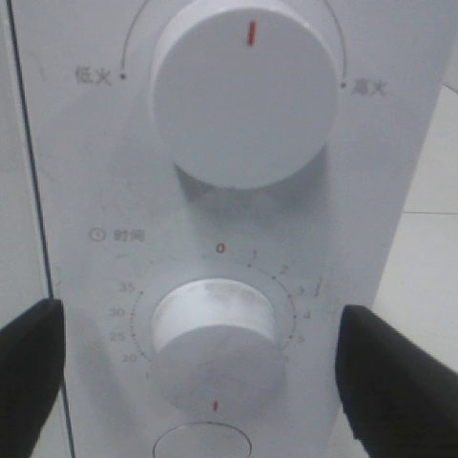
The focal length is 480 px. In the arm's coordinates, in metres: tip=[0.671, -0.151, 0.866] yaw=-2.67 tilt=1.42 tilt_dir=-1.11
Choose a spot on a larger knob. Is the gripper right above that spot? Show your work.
Larger knob: pixel (244, 95)
Going straight down, the gripper lands at: (207, 336)
Error right in the picture ~ 0.002 m
Error up in the picture ~ 0.000 m
Picture right, in the arm's axes = (cos(yaw), sin(yaw)) = (cos(-2.67), sin(-2.67)) = (-0.891, -0.454)
Picture up, in the arm's axes = (-sin(yaw), cos(yaw)) = (0.454, -0.891)
Move = error right * picture right + error up * picture up = 0.002 * (-0.891, -0.454) + 0.000 * (0.454, -0.891) = (-0.002, -0.001) m
Goal = tip + move = (0.671, -0.151) + (-0.002, -0.001) = (0.669, -0.152) m
Distance to move = sqrt((-0.002)**2 + (-0.001)**2) = 0.002 m
Lined up (within 0.02 m)? 0.002 < 0.02, so yes
